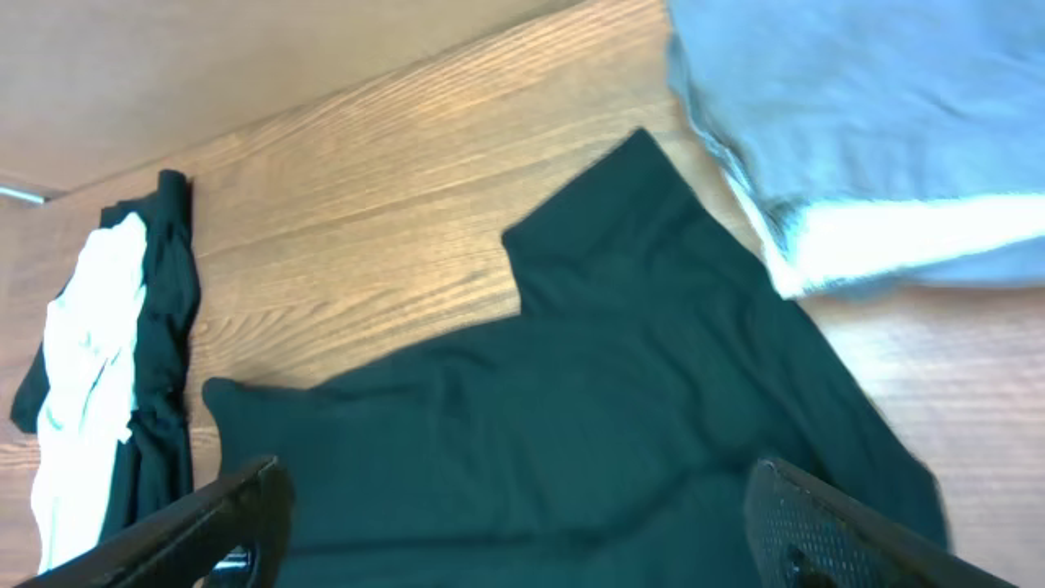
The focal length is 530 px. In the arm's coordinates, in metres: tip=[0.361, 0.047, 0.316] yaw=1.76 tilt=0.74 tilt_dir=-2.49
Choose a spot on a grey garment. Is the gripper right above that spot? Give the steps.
Grey garment: pixel (861, 100)
Where the gripper would land: (686, 432)
Error right in the image ≈ 0.114 m
Error up in the image ≈ 0.183 m
Image right, in the arm's axes = (cos(yaw), sin(yaw)) = (cos(1.76), sin(1.76)) = (-0.188, 0.982)
Image up, in the arm's axes = (-sin(yaw), cos(yaw)) = (-0.982, -0.188)
Move = error right * image right + error up * image up = 0.114 * (-0.188, 0.982) + 0.183 * (-0.982, -0.188) = (-0.201, 0.078) m
Goal = tip + move = (0.361, 0.047) + (-0.201, 0.078) = (0.160, 0.125) m
Distance to move = sqrt((-0.201)^2 + 0.078^2) = 0.216 m
Lined up (within 0.02 m)? 0.216 >= 0.02, so no
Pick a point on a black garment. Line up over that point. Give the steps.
Black garment: pixel (528, 456)
Where the gripper would land: (686, 432)
Error right in the image ≈ -0.125 m
Error up in the image ≈ -0.022 m
Image right, in the arm's axes = (cos(yaw), sin(yaw)) = (cos(1.76), sin(1.76)) = (-0.188, 0.982)
Image up, in the arm's axes = (-sin(yaw), cos(yaw)) = (-0.982, -0.188)
Move = error right * image right + error up * image up = -0.125 * (-0.188, 0.982) + (-0.022) * (-0.982, -0.188) = (0.045, -0.119) m
Goal = tip + move = (0.361, 0.047) + (0.045, -0.119) = (0.406, -0.072) m
Distance to move = sqrt(0.045^2 + (-0.119)^2) = 0.127 m
Lined up to begin with (within 0.02 m)? 0.127 >= 0.02, so no
